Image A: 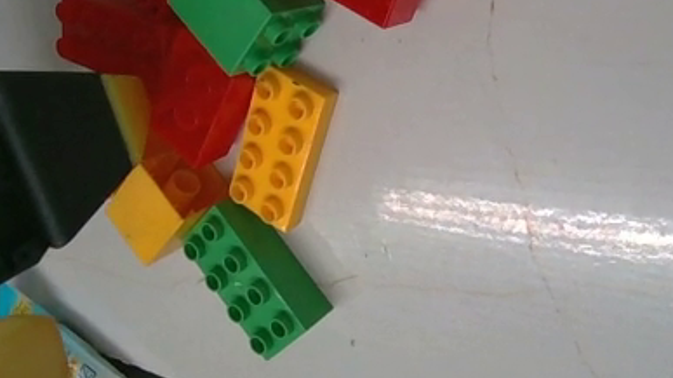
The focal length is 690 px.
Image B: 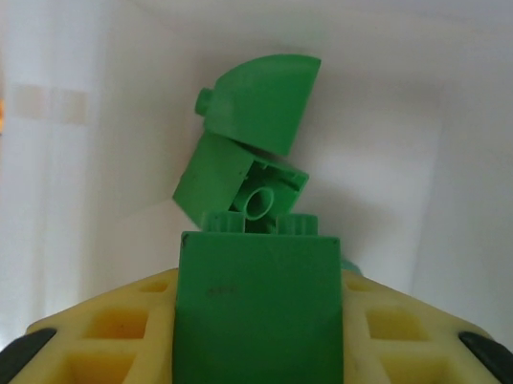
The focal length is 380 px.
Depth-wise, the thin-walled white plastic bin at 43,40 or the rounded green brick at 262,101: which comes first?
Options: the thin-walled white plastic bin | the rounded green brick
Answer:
the thin-walled white plastic bin
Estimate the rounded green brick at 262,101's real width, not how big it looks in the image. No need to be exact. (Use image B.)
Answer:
3 cm
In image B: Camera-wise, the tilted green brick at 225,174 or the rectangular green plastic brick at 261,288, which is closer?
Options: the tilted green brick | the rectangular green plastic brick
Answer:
the rectangular green plastic brick
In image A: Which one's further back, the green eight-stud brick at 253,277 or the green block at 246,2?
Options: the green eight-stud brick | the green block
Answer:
the green eight-stud brick
